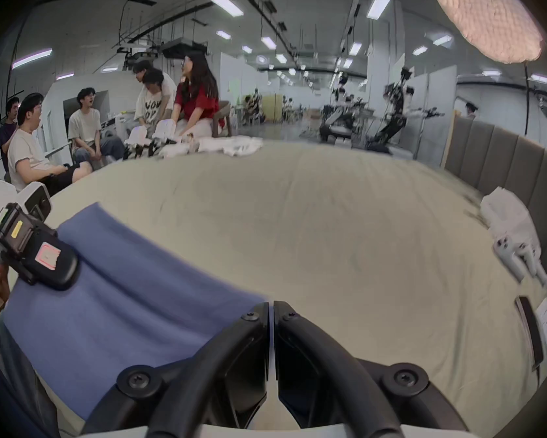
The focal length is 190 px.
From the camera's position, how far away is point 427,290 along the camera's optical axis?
18.0 centimetres

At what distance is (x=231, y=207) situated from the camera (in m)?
0.340

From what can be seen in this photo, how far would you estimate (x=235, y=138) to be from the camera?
35.67 inches

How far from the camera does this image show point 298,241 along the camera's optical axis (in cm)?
26.6

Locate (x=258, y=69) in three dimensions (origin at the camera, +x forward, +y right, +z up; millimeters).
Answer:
(5538, -588, 5622)

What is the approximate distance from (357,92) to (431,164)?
16.468ft

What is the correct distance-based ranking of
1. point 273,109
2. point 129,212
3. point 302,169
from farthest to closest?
point 273,109, point 302,169, point 129,212

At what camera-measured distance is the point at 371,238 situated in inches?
10.67

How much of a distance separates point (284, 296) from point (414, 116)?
9.064 feet

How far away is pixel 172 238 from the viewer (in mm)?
261

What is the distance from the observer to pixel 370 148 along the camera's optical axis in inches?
87.16

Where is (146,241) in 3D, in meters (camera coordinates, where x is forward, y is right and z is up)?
(0.250, -0.201, -0.035)

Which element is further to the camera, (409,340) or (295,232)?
(295,232)

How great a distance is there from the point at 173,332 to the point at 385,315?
22.3 cm

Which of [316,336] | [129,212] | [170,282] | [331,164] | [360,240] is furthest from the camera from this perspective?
[331,164]

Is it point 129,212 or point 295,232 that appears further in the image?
point 129,212

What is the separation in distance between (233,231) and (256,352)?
8.69 inches

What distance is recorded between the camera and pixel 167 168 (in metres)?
0.565

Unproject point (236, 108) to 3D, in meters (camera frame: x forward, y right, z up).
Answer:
(5.911, -1.353, 4.015)

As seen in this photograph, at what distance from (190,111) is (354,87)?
22.006 ft

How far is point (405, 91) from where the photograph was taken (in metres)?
1.570

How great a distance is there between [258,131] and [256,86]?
2597 millimetres

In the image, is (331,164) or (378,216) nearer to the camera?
(378,216)
